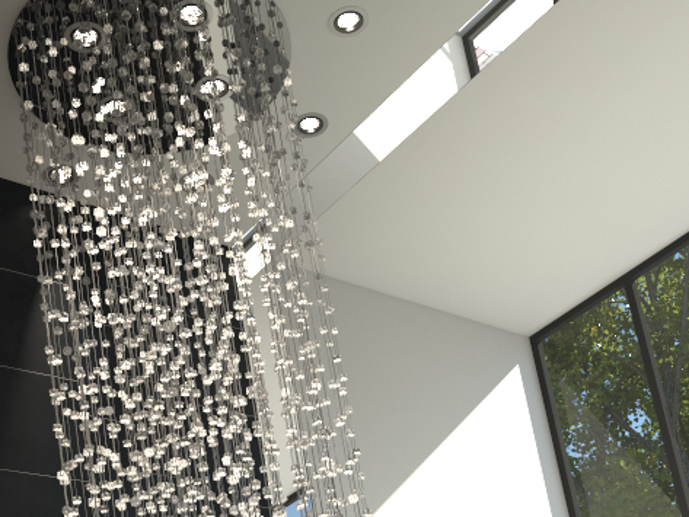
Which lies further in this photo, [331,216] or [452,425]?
[452,425]

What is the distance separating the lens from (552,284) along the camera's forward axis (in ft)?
28.7

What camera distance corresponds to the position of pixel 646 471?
26.9 ft

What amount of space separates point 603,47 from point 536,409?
2920 mm

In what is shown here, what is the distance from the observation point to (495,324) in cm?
907

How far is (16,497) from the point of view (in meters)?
5.91

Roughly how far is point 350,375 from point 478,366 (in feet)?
4.09

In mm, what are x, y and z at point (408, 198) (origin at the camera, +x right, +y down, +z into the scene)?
(372, -322, 7652)

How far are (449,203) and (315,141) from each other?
3.45 feet

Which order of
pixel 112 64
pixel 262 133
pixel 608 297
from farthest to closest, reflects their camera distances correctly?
pixel 608 297, pixel 262 133, pixel 112 64

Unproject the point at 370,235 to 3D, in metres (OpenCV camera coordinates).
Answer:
(0.16, -0.12, 7.90)

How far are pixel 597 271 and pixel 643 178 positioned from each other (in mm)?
991

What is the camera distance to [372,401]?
7866mm

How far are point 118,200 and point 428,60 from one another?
1673 millimetres

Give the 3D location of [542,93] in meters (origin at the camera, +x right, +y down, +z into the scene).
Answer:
(1.04, -0.82, 7.07)

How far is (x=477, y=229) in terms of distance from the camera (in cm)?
803

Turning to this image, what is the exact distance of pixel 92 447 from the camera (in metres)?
5.16

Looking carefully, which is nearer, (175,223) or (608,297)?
(175,223)

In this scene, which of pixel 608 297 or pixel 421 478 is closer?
pixel 421 478

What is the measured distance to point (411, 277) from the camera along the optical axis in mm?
8371

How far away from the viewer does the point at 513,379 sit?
29.3ft

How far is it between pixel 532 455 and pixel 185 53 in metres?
4.05

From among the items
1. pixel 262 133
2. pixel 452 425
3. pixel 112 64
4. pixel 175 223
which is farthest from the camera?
pixel 452 425
